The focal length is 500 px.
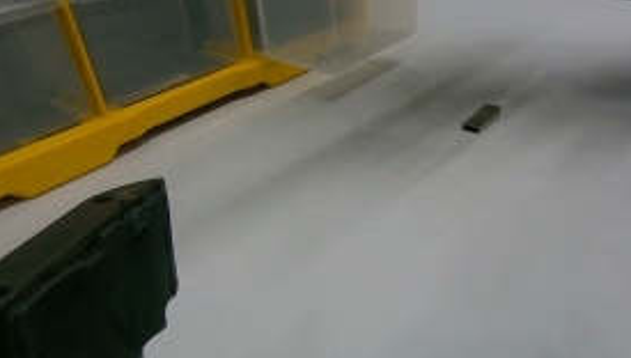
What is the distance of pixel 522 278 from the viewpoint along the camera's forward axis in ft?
0.636

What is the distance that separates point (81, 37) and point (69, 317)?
0.884 ft

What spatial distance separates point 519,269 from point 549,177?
7.8 centimetres

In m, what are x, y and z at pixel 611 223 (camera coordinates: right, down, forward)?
(0.137, 0.021, 0.216)

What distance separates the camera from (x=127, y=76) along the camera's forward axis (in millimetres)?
329

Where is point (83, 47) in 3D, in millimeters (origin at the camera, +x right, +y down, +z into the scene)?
(-132, -76, 302)

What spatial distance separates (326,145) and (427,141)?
0.063m

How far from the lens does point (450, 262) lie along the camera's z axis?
0.208m

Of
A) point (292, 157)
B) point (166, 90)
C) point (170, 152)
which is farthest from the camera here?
point (166, 90)

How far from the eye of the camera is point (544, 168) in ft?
0.857

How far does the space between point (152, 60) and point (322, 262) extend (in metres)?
0.198

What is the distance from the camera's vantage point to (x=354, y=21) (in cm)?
34.2

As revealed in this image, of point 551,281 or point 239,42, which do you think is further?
point 239,42

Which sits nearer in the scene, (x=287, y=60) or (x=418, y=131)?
(x=418, y=131)

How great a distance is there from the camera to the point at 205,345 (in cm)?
18.7

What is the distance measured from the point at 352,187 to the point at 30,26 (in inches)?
7.50

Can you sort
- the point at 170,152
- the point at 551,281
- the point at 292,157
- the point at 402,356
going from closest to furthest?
the point at 402,356
the point at 551,281
the point at 292,157
the point at 170,152

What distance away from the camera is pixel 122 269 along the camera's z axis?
81 millimetres

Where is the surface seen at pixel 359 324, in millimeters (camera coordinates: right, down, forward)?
(17, 55, 185)

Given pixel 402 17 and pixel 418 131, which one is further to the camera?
pixel 402 17

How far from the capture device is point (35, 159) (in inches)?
11.35

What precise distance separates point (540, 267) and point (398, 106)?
0.593 feet

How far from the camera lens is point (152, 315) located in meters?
0.089
